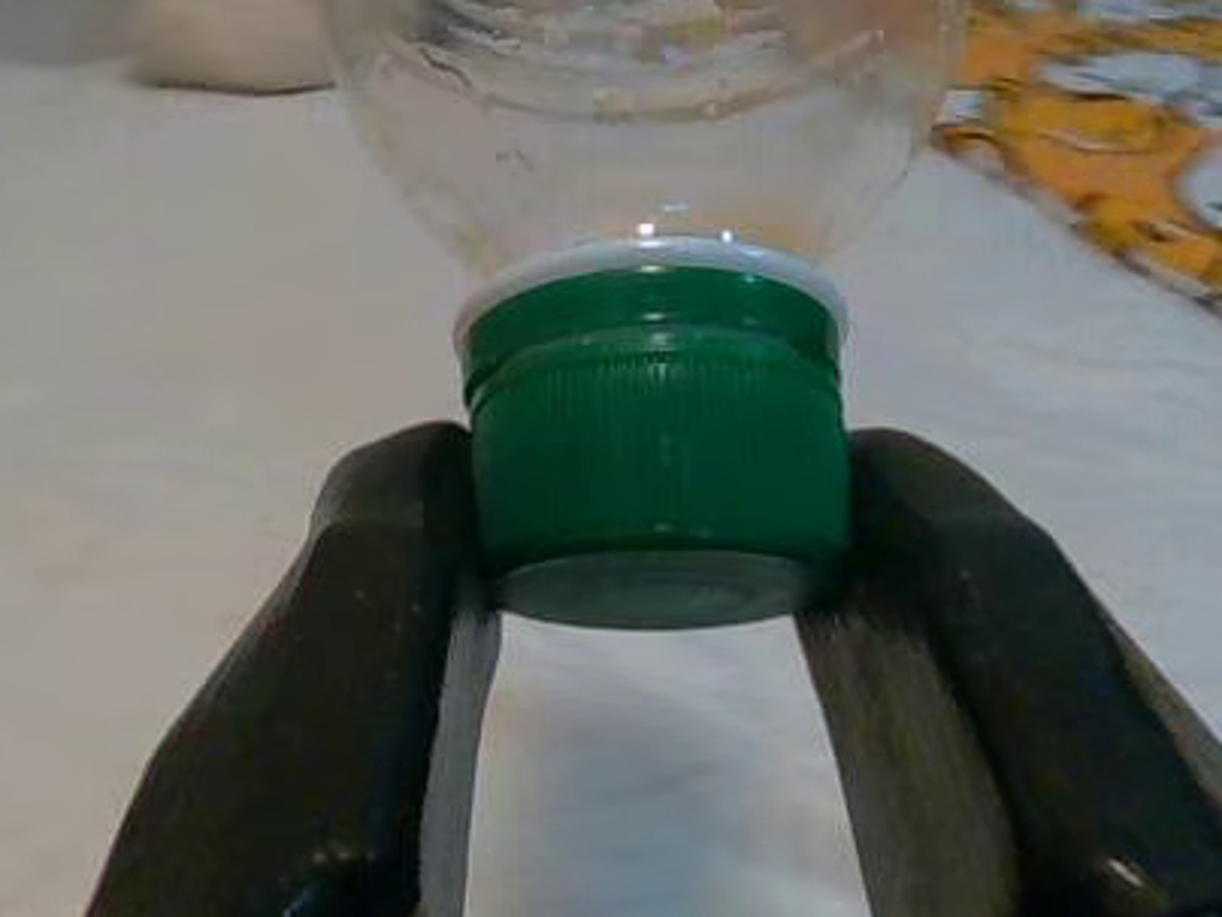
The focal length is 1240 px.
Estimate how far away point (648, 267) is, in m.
0.088
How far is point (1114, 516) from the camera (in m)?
0.446
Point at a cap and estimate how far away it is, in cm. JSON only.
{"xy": [660, 443], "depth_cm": 8.0}
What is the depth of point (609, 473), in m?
0.080
